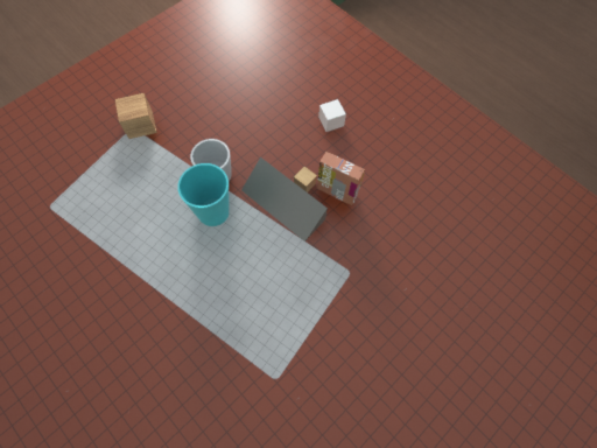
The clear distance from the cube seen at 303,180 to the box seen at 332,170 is 0.7cm.
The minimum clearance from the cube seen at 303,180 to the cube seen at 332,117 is 10.4cm.
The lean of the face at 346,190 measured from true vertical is 0 deg.
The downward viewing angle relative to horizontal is 66 deg.
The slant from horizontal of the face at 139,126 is 90 deg.
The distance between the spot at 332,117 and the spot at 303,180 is 14.0cm.
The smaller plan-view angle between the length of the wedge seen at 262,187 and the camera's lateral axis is 41 deg.
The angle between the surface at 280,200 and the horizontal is 39 deg.
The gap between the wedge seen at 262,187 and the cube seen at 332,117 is 14.4cm.
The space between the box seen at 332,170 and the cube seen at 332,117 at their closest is 10.4cm.
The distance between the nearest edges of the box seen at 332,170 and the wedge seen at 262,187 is 3.7cm.
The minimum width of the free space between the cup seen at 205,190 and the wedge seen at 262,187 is 3.6cm.
